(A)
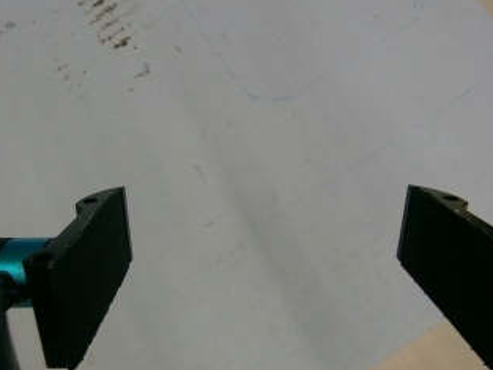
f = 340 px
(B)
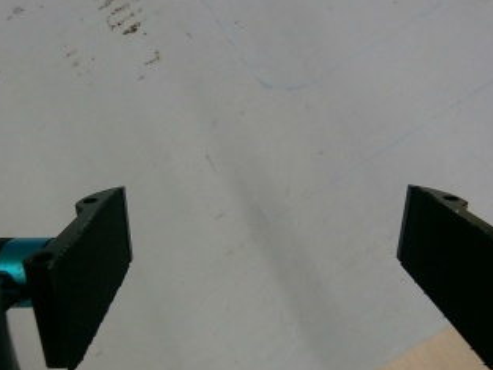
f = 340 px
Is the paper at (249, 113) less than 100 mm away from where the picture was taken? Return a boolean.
False
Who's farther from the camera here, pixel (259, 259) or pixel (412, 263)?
Pixel (259, 259)
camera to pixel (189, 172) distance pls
Around 257 mm
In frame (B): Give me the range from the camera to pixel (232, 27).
Around 274 mm
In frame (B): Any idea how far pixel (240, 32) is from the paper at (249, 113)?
Around 69 mm
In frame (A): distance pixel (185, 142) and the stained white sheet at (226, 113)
Around 40 mm
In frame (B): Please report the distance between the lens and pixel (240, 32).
Around 273 mm
